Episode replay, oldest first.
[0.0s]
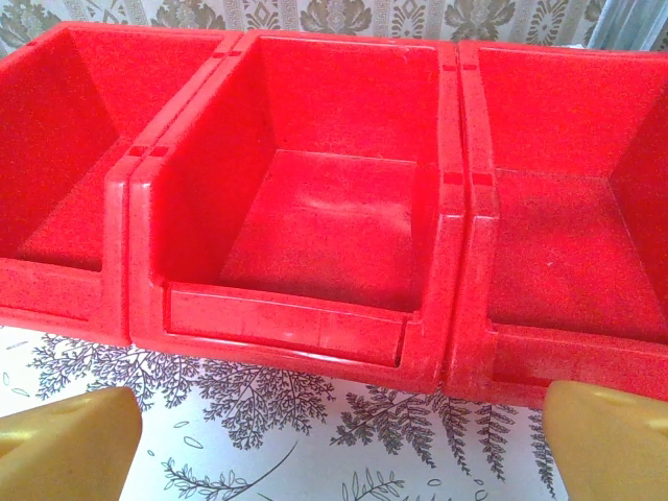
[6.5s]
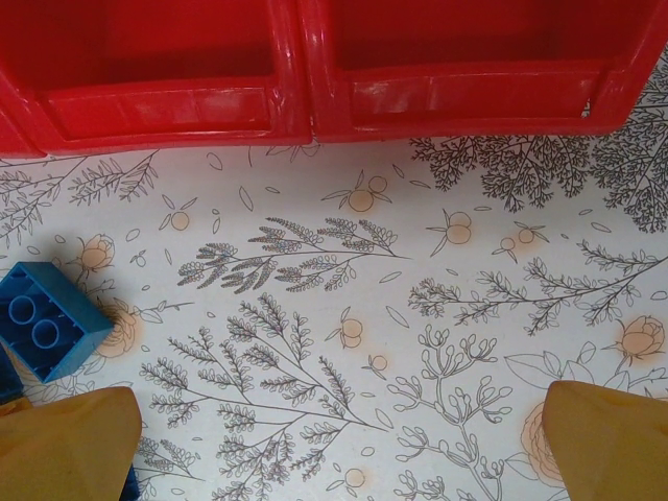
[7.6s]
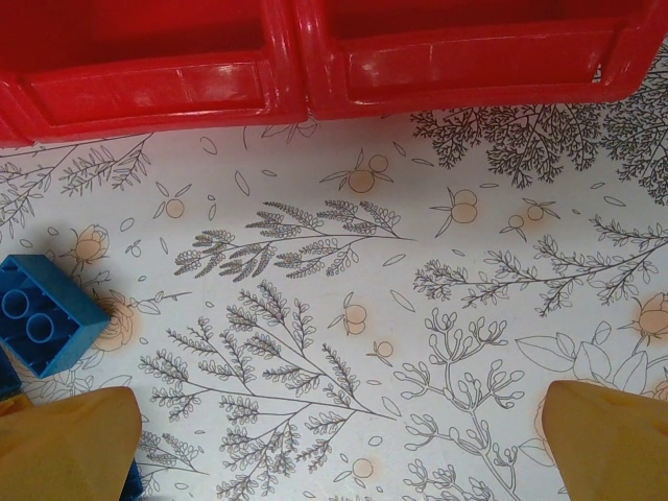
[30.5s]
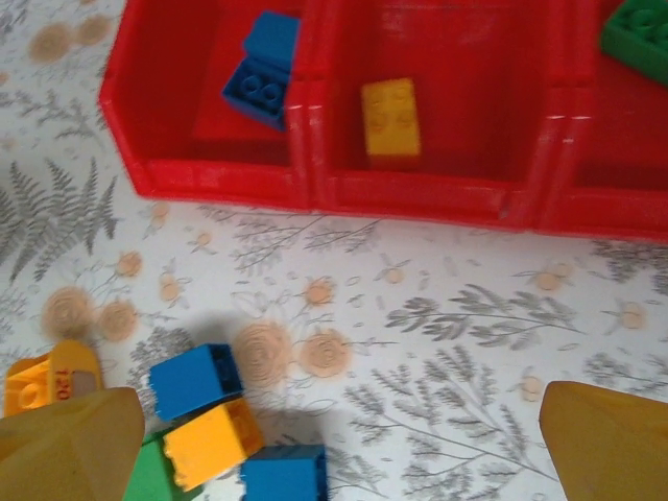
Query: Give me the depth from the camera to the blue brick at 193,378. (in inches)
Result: 9.0
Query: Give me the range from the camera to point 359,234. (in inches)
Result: 10.4
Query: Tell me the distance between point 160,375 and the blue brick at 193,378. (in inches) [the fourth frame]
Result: 0.8
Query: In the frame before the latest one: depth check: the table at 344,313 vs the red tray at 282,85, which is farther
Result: table
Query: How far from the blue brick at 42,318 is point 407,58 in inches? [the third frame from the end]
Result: 8.2
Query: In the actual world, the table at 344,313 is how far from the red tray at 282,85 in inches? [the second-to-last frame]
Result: 3.9
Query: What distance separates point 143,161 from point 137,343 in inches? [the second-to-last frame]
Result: 3.5
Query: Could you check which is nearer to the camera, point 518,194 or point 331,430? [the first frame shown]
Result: point 331,430
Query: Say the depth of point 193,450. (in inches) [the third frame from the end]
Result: 7.7
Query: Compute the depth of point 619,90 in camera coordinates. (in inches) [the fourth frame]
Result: 9.9
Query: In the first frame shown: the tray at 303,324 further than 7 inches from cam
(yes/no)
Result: no
